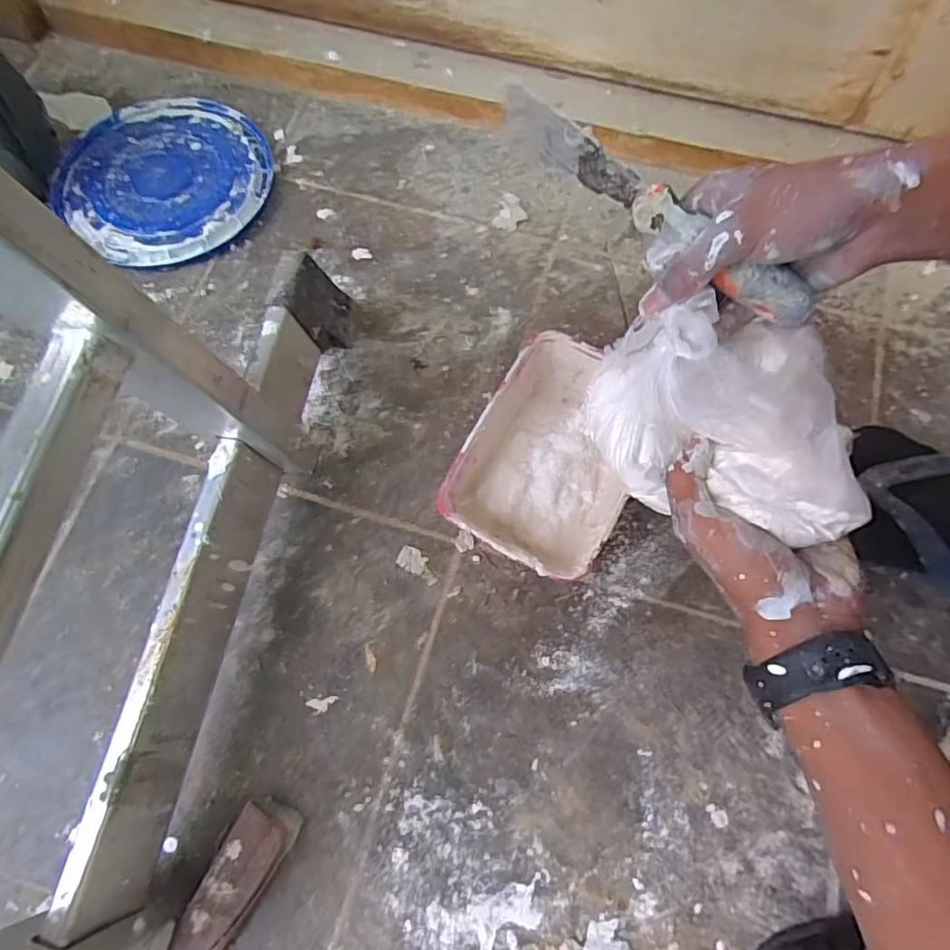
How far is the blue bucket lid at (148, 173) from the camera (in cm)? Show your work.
Opposite edges: (50, 186), (273, 186)
Real size parallel to the image plane ≈ 21.7 cm
Apparent size = 273 − 50 = 223 px
Focal length ≈ 580 px
Depth = focal length × real size ÷ apparent size = 580 × 21.7 ÷ 223 = 56.4 cm
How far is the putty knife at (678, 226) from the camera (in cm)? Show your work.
Opposite edges: (507, 116), (807, 320)
Real size parallel to the image plane ≈ 20.4 cm
Apparent size = √((807 − 507)² + (320 − 116)²) = 363 px
Depth = focal length × real size ÷ apparent size = 580 × 20.4 ÷ 363 = 32.6 cm
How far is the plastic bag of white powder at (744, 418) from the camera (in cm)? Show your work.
Opposite edges: (587, 428), (847, 430)
Real size parallel to the image plane ≈ 14.3 cm
Apparent size = √((847 − 587)² + (430 − 428)²) = 260 px
Depth = focal length × real size ÷ apparent size = 580 × 14.3 ÷ 260 = 31.9 cm
